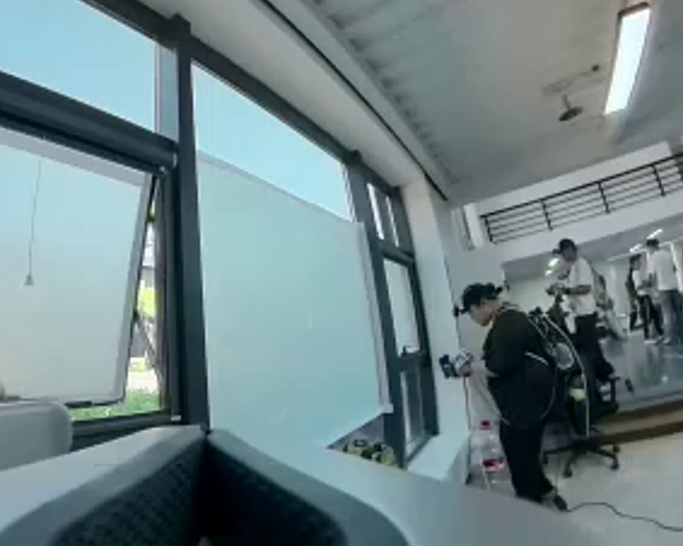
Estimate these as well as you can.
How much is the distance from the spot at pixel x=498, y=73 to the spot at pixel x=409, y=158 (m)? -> 0.93 meters
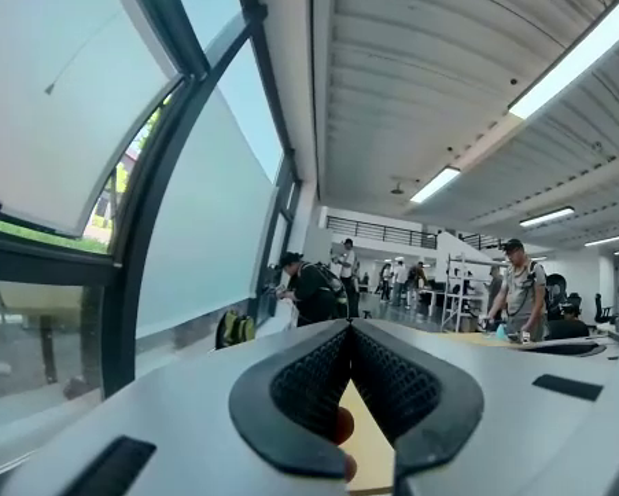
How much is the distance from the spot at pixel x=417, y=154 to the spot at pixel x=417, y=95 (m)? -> 0.98 meters
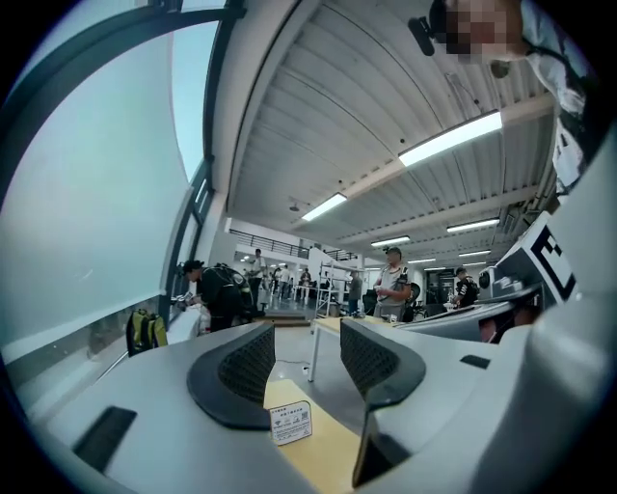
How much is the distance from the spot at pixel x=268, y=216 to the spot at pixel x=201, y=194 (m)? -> 2.05 meters
